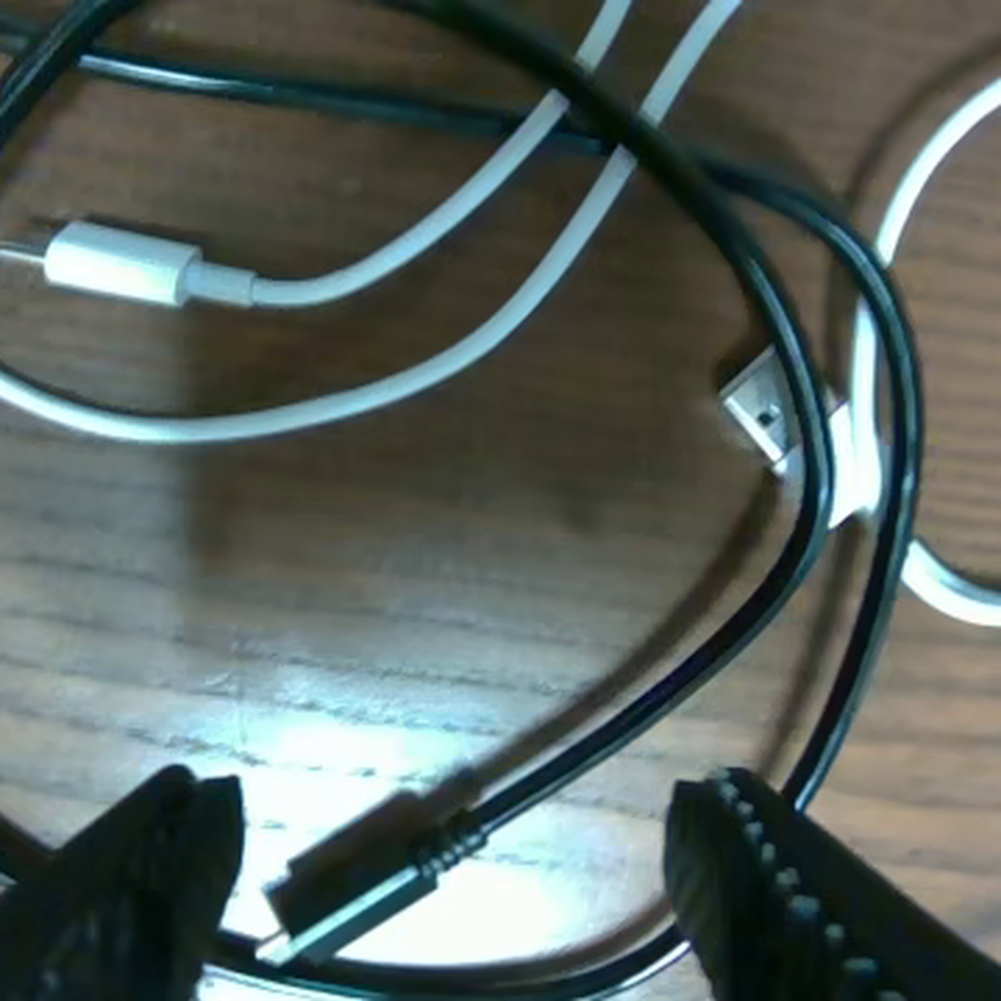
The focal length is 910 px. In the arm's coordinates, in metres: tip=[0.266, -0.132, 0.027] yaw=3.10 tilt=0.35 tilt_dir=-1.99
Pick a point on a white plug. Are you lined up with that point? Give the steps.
White plug: pixel (95, 259)
Where the gripper would land: (414, 696)
Gap right in the image ≈ -0.041 m
Gap up in the image ≈ 0.060 m
Image right, in the arm's axes = (cos(yaw), sin(yaw)) = (cos(3.10), sin(3.10)) = (-0.999, 0.042)
Image up, in the arm's axes = (-sin(yaw), cos(yaw)) = (-0.042, -0.999)
Move = gap right × image right + gap up × image up = -0.041 × (-0.999, 0.042) + 0.060 × (-0.042, -0.999) = (0.038, -0.062) m
Goal = tip + move = (0.266, -0.132) + (0.038, -0.062) = (0.304, -0.194) m
Length of the move = √(0.038² + (-0.062)²) = 0.073 m
Lined up (within 0.02 m)? 0.073 ≥ 0.02, so no
